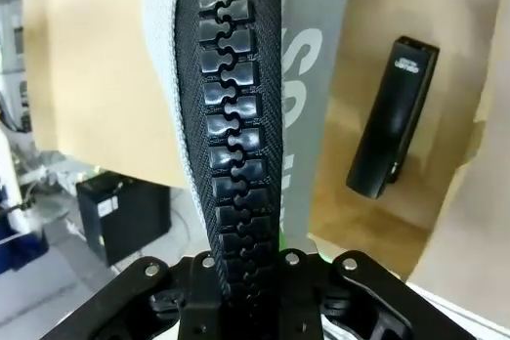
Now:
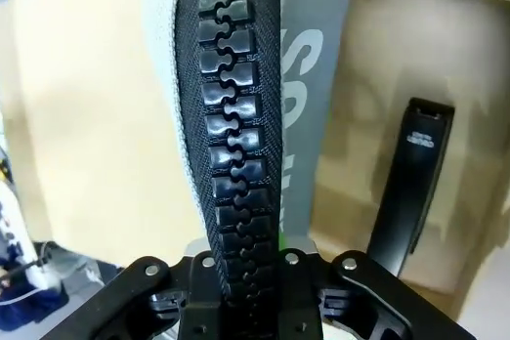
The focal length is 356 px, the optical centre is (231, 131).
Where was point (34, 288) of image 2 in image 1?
[16, 233]
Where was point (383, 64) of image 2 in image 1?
[379, 6]
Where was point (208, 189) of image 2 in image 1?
on the gripper
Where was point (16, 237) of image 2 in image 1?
[2, 181]
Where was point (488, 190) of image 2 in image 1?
[466, 127]
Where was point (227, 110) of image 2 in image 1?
moved
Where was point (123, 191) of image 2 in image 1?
[133, 97]
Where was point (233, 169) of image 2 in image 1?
moved
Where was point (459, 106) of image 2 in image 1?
[443, 47]
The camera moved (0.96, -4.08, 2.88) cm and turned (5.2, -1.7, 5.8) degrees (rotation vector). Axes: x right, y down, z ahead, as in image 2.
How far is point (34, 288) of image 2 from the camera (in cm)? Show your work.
Same point in image 1: (16, 233)
Lens distortion: too large to triangulate
Estimated depth ≈ 185.7 cm
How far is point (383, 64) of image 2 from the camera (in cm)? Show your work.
Same point in image 1: (379, 6)
Lens distortion: too large to triangulate
Estimated depth ≈ 22.5 cm
